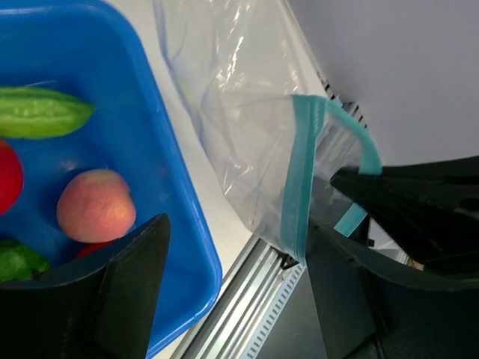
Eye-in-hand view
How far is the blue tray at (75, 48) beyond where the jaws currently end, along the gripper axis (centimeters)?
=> About 17.8 cm.
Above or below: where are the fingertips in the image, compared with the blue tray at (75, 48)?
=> Below.
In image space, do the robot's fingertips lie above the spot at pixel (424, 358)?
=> Yes.
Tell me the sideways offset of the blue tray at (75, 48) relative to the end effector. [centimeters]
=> 14.8 cm to the left.
